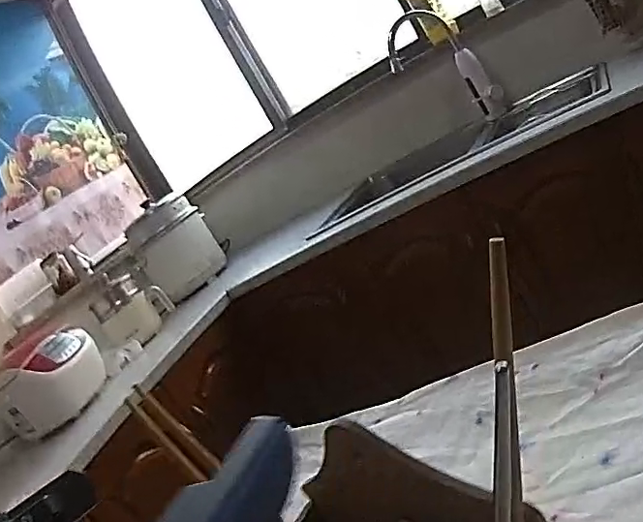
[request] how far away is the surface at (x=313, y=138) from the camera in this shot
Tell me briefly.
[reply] The distance between the lens and the surface at (x=313, y=138) is 202.0 centimeters.
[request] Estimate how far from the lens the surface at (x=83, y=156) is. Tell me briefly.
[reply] Measured from the camera, the surface at (x=83, y=156) is 225.2 centimeters away.
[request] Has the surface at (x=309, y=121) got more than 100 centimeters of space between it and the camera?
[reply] yes
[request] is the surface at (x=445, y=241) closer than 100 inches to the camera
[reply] yes
